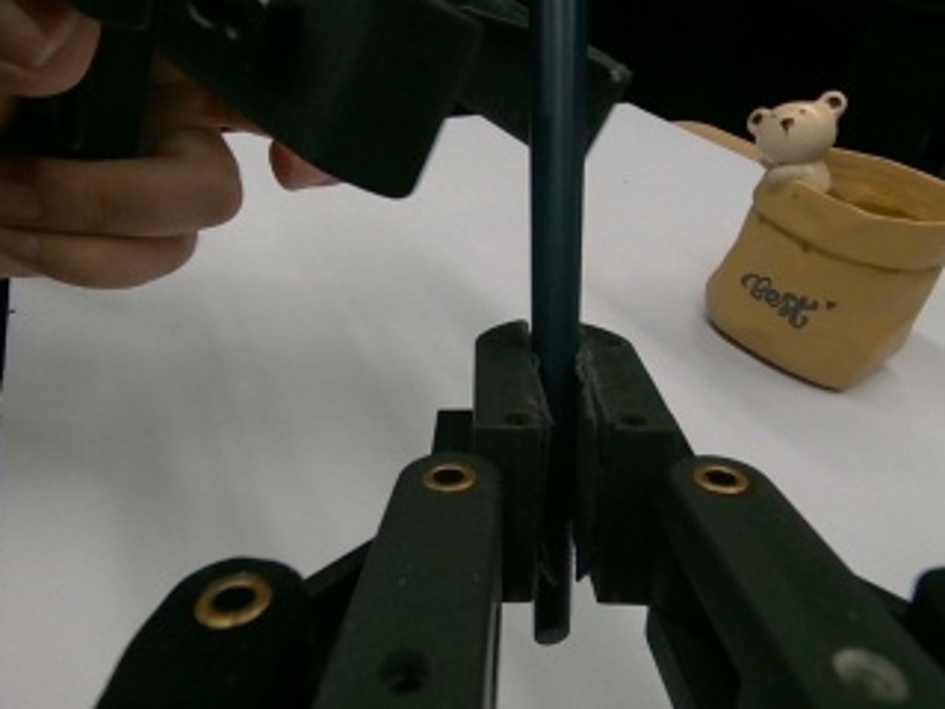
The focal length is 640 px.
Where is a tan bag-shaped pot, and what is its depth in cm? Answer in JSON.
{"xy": [822, 282], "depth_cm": 24.3}
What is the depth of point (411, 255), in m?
0.332
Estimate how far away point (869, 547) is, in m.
0.200
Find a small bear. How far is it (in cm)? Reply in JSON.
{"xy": [795, 125], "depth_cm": 23.6}
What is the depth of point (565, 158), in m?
0.077
